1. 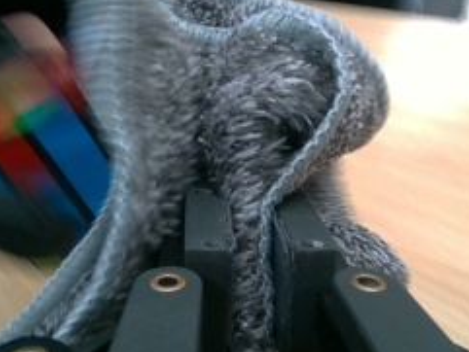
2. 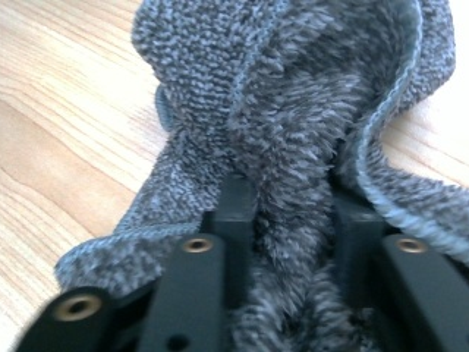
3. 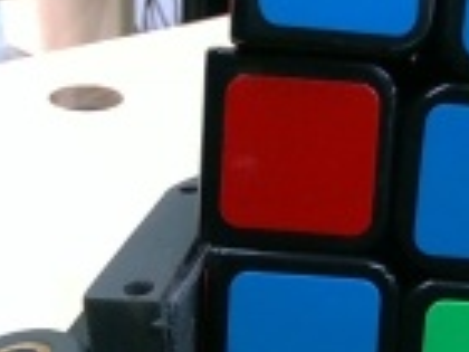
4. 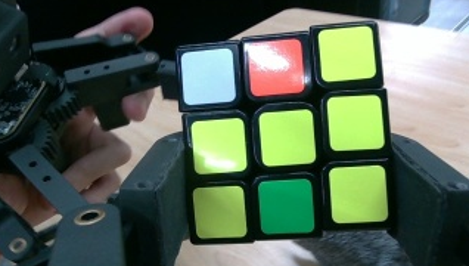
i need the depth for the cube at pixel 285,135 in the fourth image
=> I'd say 9.0 cm.
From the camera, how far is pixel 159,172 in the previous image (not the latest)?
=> Around 43.6 cm.
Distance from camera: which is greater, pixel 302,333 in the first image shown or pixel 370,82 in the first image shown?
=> That would be pixel 370,82 in the first image shown.
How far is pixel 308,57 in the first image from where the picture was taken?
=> 10.3 cm or so.
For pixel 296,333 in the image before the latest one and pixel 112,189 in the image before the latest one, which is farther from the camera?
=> Farther: pixel 112,189 in the image before the latest one
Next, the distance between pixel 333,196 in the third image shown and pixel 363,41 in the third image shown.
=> It comes to 1.7 cm.
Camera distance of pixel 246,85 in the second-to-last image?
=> Roughly 8.0 cm from the viewpoint.
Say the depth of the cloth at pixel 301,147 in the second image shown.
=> The cloth at pixel 301,147 in the second image shown sits about 8.2 cm away.
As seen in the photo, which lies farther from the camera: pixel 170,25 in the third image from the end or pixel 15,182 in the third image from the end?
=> Pixel 15,182 in the third image from the end, I'd say.
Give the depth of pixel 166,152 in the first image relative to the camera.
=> About 10.1 cm from the camera.
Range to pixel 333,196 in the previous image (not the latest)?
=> Around 8.0 cm.
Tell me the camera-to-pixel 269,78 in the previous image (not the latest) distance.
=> Depth: 8.0 cm.
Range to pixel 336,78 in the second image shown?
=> I'd estimate 8.5 cm.
